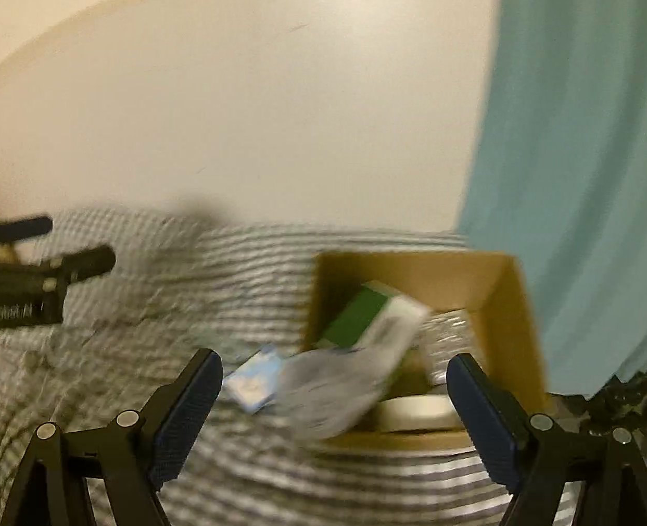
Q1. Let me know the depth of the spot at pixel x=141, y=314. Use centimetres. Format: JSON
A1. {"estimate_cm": 44.2}

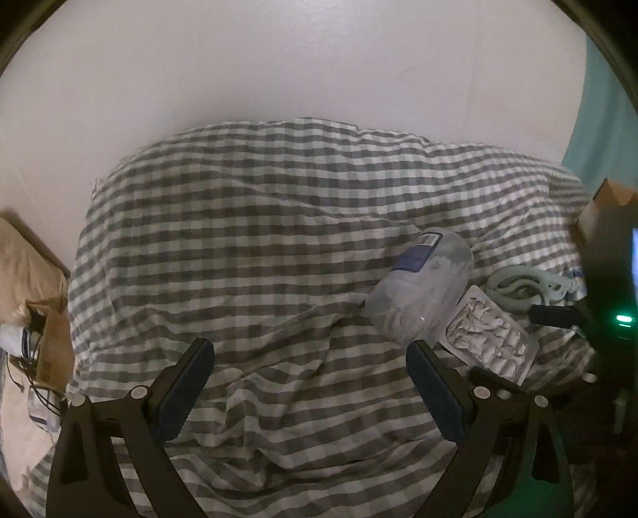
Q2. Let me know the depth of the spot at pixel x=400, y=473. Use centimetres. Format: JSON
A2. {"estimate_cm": 10.5}

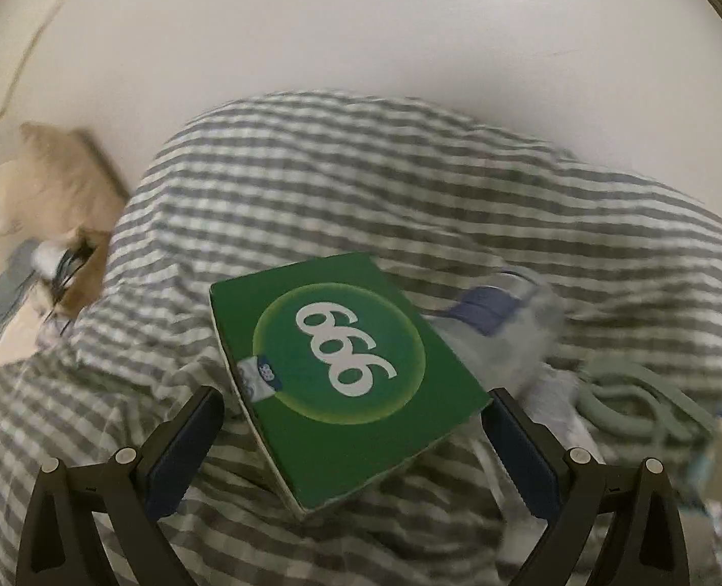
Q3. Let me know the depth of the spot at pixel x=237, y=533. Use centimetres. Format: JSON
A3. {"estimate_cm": 10.4}

